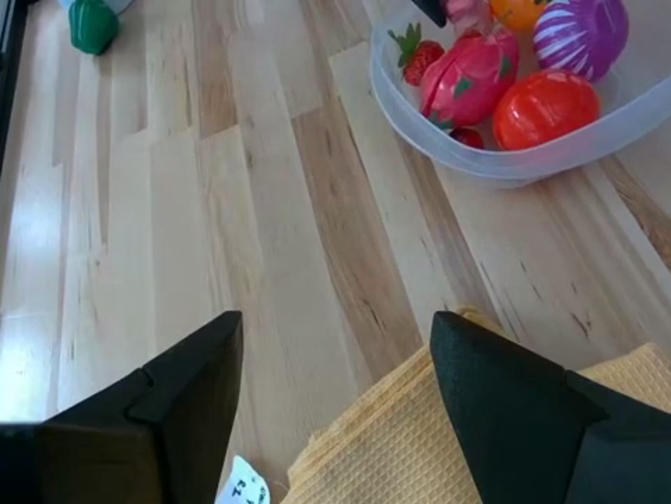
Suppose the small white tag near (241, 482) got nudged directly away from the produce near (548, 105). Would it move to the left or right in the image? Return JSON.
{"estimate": "left"}
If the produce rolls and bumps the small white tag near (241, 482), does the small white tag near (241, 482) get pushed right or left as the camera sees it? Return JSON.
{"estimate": "left"}
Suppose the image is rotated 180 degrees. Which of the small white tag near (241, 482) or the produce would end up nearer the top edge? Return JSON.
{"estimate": "the small white tag"}
